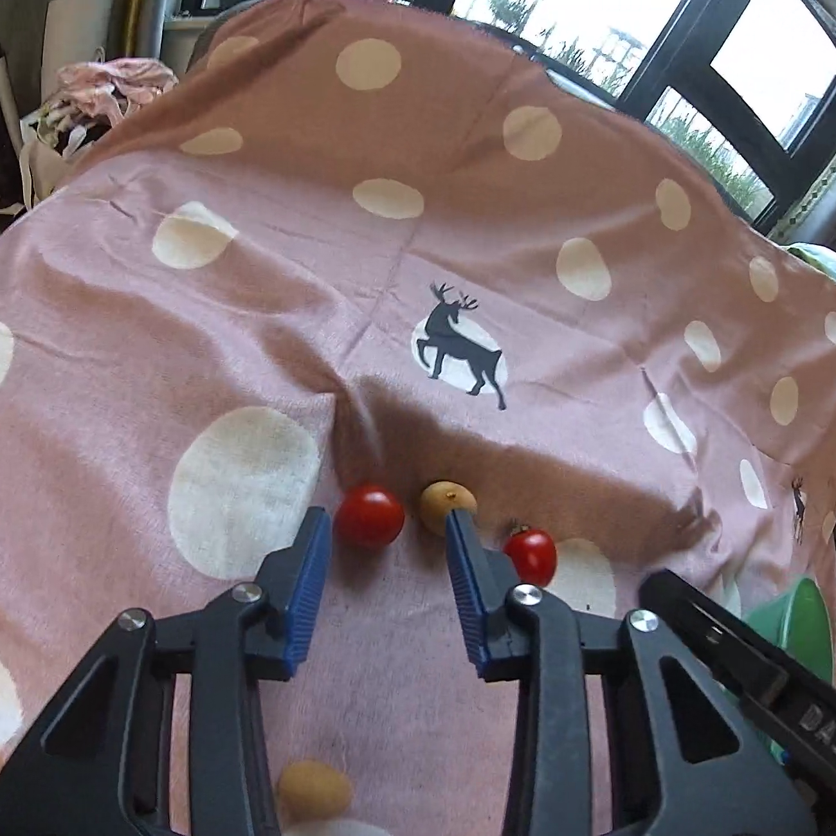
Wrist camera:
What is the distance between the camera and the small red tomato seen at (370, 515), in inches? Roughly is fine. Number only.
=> 6
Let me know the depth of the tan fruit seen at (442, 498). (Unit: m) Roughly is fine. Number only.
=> 0.17
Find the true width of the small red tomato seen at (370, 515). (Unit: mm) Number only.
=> 27
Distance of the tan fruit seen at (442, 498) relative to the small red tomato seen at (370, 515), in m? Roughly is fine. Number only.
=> 0.03
